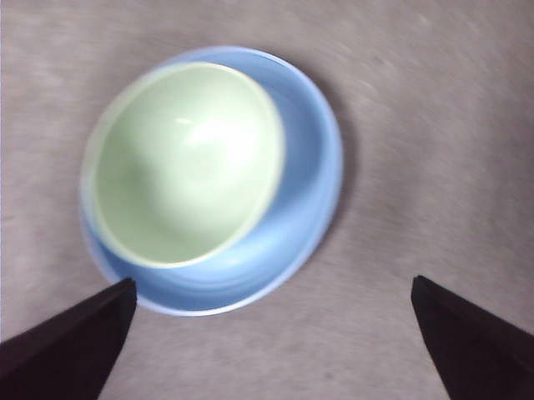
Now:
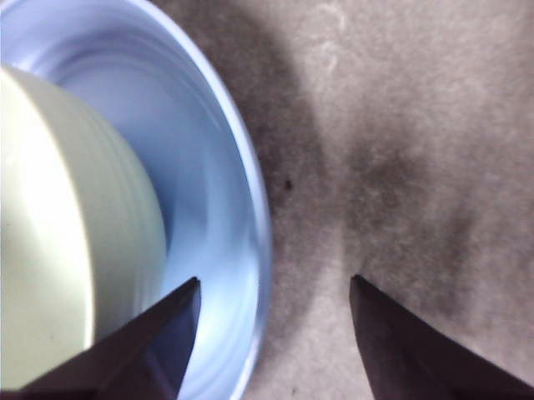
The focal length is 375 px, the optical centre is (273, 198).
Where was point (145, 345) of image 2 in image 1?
on the gripper
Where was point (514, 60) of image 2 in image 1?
[438, 109]
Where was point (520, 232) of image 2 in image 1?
[441, 176]
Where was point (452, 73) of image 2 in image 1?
[413, 112]
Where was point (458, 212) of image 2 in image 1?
[416, 169]
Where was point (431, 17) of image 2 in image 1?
[405, 90]
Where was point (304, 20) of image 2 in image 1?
[347, 84]
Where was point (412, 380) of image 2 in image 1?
on the gripper
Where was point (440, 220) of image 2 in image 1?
[408, 172]
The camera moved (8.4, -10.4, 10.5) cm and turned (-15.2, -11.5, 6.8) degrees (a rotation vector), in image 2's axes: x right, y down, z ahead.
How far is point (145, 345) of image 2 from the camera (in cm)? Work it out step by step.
In image 1: it moves with the camera, so can't triangulate
Depth by eye ≈ 8.2 cm
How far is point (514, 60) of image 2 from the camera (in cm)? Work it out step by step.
In image 1: (438, 109)
Lens distortion: small
With the camera's turn undone = (438, 109) rotated by (15.2, 11.5, -6.8) degrees = (545, -57)
Parallax in y = -57 − 60 = -117 px
Pixels from centre = -57 − 198 = -255 px
Depth = (focal length × move down − pixels from centre × move ahead) ÷ parallax = (375 × (-10.4) − (-255) × 10.5) ÷ (-117) = (-3900 − (-2677.5)) ÷ (-117) = -1222.5 ÷ (-117) = 10.4 cm
